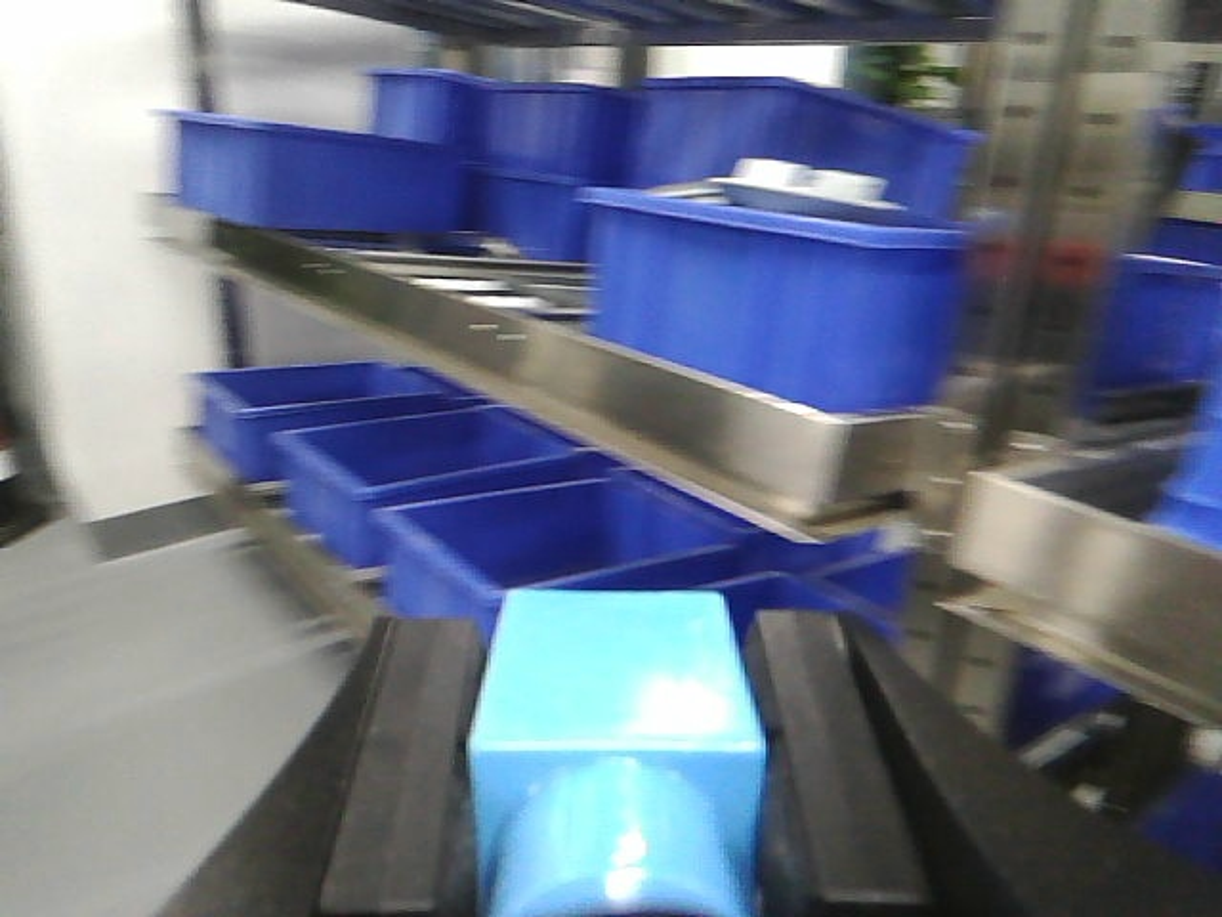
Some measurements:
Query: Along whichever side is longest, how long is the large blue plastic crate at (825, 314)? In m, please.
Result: 0.352 m
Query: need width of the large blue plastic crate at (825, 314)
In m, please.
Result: 0.146 m
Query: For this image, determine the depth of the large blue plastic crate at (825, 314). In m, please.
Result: 0.767 m
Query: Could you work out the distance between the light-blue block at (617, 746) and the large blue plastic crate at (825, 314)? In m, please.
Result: 0.708 m
